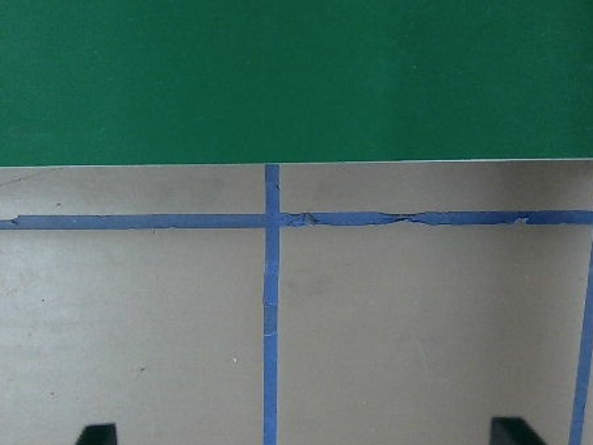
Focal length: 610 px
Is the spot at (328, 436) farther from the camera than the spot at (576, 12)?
Yes
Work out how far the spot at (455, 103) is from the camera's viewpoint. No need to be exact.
347 mm
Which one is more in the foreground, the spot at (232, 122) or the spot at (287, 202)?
The spot at (232, 122)
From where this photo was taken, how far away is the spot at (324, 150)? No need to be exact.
344 mm
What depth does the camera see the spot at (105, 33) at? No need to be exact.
319 mm
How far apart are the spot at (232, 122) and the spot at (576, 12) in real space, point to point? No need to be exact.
201 mm
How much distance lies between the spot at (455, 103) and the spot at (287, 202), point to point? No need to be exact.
132 mm
